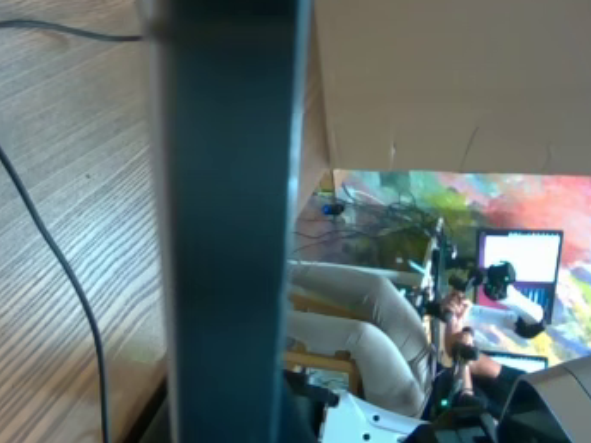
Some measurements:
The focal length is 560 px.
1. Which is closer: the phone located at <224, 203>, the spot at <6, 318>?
The phone located at <224, 203>.
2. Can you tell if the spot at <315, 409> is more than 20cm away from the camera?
Yes.
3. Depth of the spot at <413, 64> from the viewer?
~85.6cm.
